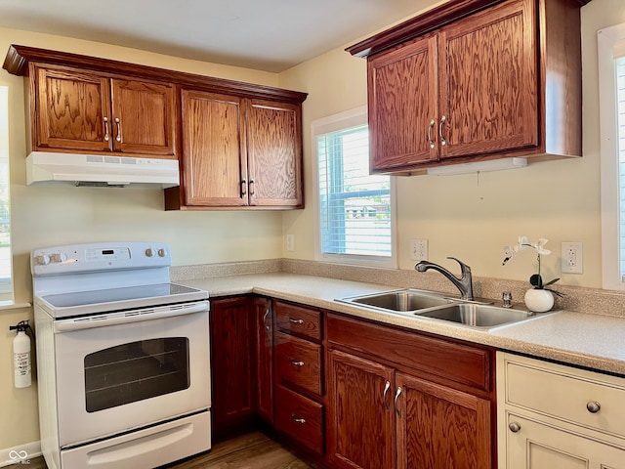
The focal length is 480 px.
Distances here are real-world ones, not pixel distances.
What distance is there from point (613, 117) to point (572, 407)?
1107mm

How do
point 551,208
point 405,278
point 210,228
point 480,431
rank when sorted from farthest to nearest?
point 210,228 > point 405,278 > point 551,208 > point 480,431

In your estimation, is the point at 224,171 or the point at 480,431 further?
the point at 224,171

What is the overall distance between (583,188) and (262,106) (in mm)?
2016

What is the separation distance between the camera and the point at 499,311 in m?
2.05

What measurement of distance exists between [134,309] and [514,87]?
1939mm

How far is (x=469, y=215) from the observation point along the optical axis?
2354 millimetres

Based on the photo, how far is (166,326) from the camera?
2461mm

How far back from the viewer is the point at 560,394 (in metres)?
1.41

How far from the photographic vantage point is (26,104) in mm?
2561

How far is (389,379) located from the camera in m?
1.97

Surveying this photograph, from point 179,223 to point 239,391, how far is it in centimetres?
115

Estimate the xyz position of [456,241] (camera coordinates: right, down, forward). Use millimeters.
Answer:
(723, 37, 2422)

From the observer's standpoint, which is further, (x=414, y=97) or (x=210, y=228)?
(x=210, y=228)

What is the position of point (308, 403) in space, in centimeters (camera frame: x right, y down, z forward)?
(-2, 86, 245)

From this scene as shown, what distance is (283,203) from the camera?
3.31m

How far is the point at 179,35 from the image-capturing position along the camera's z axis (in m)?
2.81

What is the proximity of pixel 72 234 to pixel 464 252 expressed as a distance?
2.18 metres

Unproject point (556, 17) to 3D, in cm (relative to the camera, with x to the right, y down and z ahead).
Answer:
(90, -80, 178)

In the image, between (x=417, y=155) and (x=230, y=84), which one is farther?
(x=230, y=84)

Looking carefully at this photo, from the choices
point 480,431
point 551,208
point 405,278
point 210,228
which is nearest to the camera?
point 480,431

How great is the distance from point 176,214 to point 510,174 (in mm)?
2061

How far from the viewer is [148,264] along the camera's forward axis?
9.58 ft
